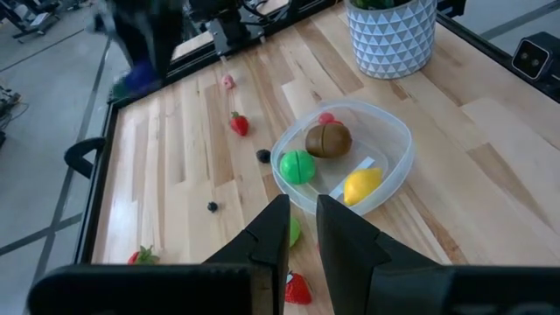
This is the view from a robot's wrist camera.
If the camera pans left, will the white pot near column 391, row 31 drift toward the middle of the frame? No.
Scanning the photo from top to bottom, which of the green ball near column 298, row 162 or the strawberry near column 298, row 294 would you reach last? The strawberry.
